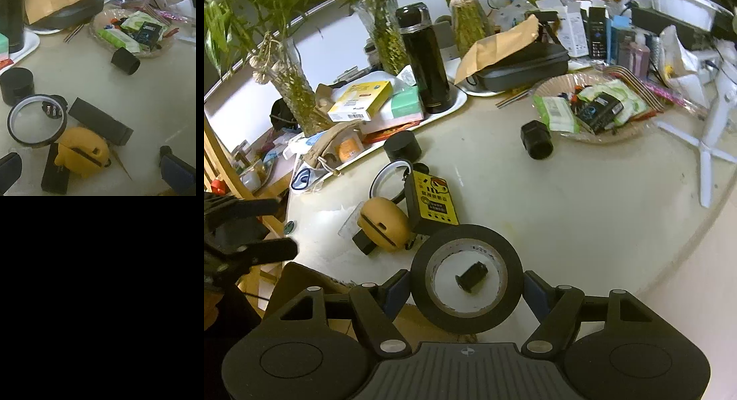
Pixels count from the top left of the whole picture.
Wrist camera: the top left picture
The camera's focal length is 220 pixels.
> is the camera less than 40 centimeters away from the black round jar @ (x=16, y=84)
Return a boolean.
True
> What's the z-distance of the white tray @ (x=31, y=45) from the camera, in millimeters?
About 472 millimeters.
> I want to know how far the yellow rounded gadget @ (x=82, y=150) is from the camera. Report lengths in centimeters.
About 24.9 centimeters.
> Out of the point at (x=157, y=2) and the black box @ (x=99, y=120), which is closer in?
The black box @ (x=99, y=120).
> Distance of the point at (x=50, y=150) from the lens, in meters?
About 0.288 meters.
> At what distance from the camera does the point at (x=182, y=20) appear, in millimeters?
About 681 millimeters.
